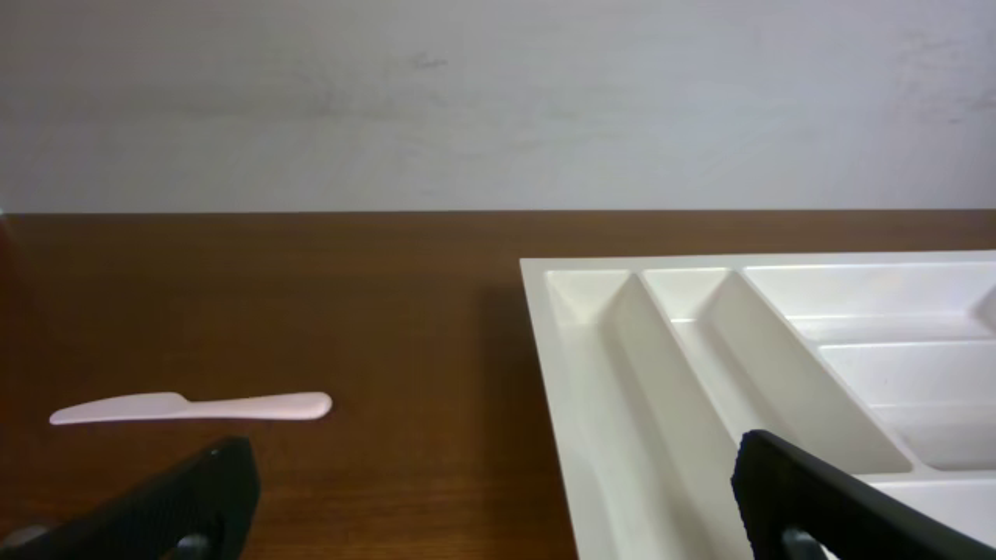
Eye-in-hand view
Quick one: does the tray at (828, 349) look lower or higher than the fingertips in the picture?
Higher.
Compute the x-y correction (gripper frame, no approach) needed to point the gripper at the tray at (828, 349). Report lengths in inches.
Right by 8.6 in and down by 4.5 in.
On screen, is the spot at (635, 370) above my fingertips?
Yes.
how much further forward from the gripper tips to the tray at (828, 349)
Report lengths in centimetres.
20.8 cm.
